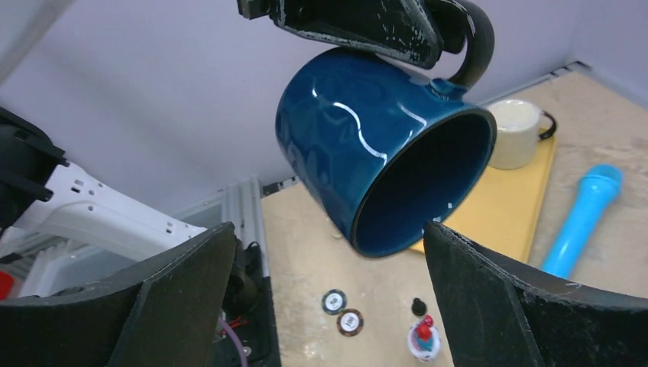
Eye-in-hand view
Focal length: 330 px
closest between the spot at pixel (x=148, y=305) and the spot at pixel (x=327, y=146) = spot at pixel (x=148, y=305)
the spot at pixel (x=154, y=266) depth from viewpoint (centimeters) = 9.2
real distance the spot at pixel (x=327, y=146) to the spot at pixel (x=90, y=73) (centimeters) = 57.4
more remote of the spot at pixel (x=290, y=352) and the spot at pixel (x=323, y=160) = spot at pixel (x=290, y=352)
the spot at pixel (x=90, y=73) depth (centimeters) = 53.3
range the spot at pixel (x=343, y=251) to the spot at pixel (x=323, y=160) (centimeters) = 43.3
